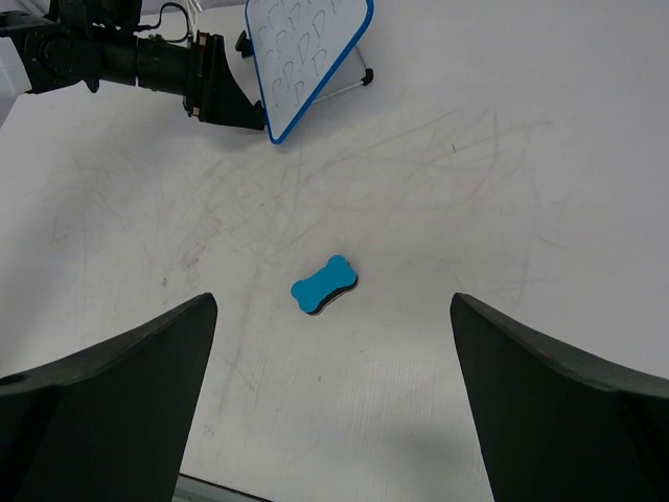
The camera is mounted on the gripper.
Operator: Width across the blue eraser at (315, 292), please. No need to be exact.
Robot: 3 cm
